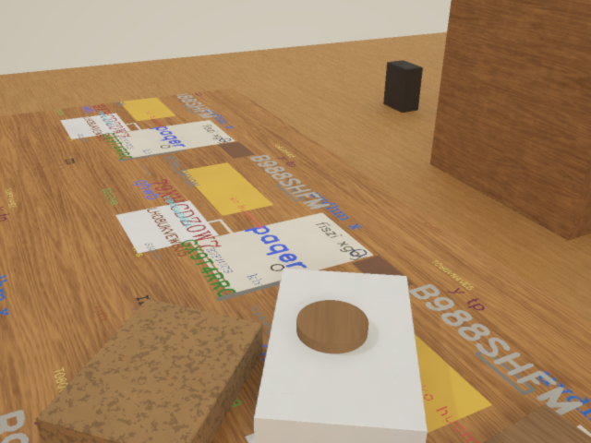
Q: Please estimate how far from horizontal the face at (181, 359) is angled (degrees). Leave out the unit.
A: 0
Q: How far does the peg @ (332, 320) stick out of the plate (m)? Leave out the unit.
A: 0.007
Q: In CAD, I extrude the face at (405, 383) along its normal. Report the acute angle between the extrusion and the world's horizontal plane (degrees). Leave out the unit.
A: 90
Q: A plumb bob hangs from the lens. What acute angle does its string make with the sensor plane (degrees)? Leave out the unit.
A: 28
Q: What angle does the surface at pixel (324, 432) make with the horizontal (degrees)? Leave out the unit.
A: 90
